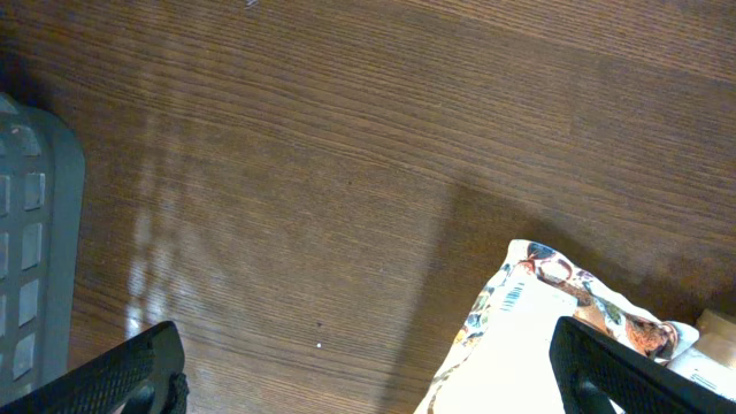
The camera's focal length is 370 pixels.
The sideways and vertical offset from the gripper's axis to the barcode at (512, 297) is 95 mm to the right and 89 mm down.
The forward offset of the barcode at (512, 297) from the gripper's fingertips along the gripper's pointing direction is 125 mm.
